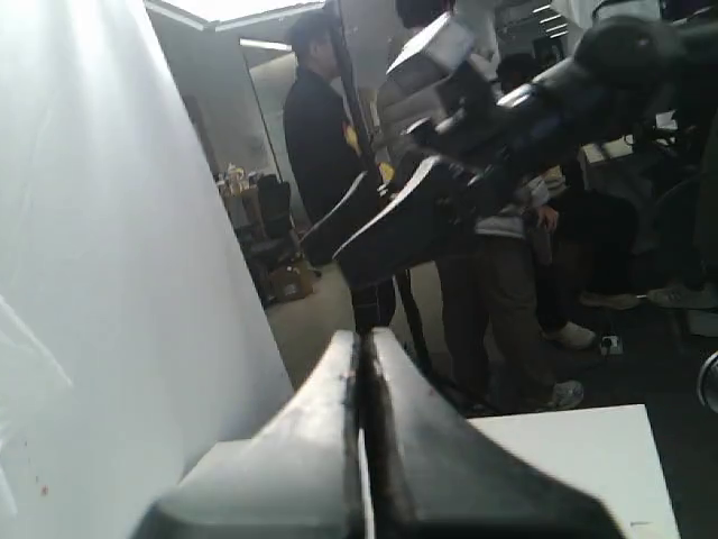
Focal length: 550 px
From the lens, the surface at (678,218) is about 221.2 cm away.
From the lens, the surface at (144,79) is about 92.6 cm away.
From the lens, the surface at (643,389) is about 211.7 cm away.
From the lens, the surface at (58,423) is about 71.9 cm away.
